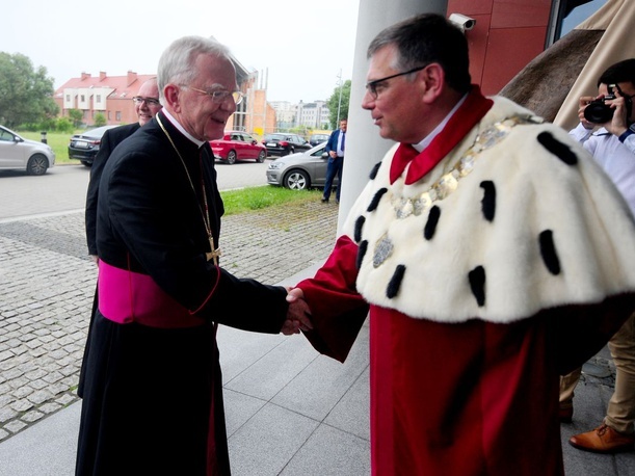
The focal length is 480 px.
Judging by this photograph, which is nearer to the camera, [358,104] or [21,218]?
[358,104]

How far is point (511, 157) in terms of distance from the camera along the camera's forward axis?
1.26 metres

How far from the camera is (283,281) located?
579 cm

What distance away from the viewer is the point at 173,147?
174 cm

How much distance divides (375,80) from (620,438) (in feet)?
8.10

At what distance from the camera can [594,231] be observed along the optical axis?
1.14 meters

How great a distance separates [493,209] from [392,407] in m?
0.70

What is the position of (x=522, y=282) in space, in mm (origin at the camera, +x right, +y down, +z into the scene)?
(497, 107, 1148)

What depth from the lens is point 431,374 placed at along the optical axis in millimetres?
1365

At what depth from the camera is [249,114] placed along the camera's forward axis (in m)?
65.2

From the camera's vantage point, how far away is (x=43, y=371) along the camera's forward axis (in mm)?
3445

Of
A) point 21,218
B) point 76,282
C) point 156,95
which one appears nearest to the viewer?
point 156,95

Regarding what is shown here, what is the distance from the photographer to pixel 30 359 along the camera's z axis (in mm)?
3618

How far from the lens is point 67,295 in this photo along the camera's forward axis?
4946mm

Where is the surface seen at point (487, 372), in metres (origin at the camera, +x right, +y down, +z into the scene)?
(0.47, 0.37, 1.31)

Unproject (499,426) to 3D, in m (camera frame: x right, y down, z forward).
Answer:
(0.48, 0.50, 1.25)

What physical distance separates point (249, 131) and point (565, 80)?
63430 millimetres

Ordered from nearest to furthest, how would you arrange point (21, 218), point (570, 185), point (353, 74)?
point (570, 185) → point (353, 74) → point (21, 218)

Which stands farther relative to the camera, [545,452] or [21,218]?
[21,218]

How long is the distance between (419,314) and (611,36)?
10.4ft

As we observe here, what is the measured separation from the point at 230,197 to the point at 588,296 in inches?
435

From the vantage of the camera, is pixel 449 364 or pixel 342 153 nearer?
pixel 449 364

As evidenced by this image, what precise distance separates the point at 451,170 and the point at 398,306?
1.38ft
